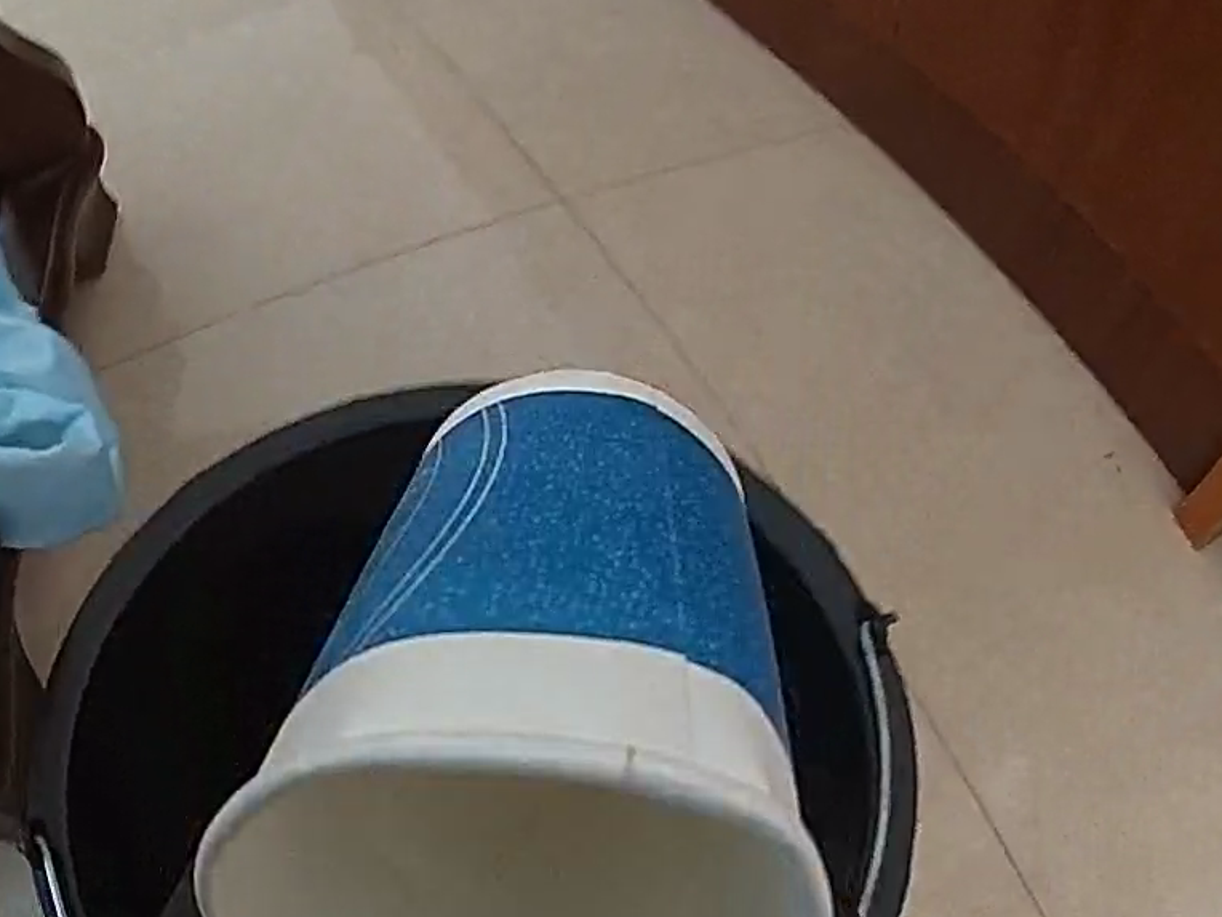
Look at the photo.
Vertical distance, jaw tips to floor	358 mm.
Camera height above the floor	489 mm.
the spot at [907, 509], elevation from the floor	0 mm.
